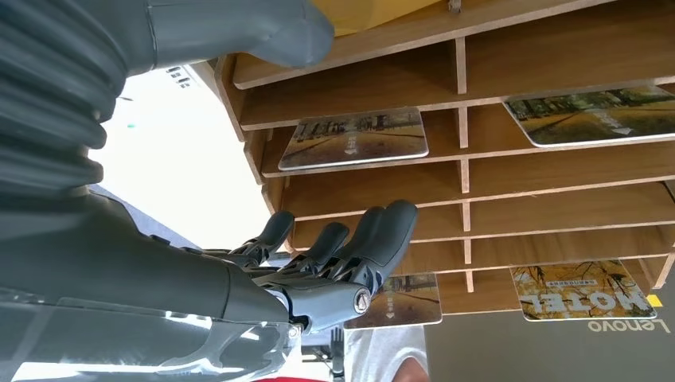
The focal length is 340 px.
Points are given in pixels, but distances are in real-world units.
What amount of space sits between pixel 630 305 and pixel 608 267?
2.3 cm

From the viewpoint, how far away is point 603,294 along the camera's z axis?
6.27 inches

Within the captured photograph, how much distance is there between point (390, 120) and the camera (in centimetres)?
13.7

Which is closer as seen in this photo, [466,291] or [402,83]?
[402,83]

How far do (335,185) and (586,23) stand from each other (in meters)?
0.131

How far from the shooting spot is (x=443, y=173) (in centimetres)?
17.3

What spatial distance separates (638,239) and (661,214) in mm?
20

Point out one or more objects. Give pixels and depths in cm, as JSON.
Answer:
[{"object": "rack", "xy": [478, 191], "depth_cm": 16.2}]

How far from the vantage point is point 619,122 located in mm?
107

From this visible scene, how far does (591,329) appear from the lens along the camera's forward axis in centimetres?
29.6

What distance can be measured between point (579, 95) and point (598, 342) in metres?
0.264

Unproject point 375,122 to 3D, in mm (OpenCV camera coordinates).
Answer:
(15, -29, 137)

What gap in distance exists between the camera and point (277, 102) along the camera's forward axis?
0.514ft

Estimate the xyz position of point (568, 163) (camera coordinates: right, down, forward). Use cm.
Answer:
(10.7, -1.5, 15.6)

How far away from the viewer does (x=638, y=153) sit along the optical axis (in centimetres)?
15.0

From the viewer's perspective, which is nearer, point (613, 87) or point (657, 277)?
point (613, 87)

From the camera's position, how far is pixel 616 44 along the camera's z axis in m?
0.131
